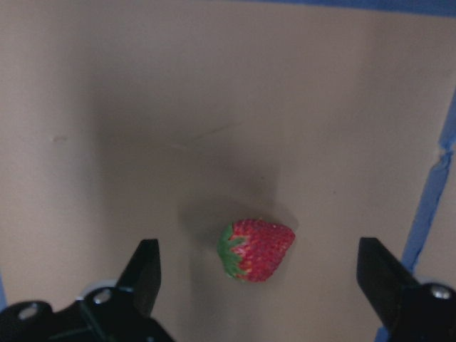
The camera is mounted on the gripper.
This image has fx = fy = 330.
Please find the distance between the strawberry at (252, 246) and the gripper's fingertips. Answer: 0.7 cm
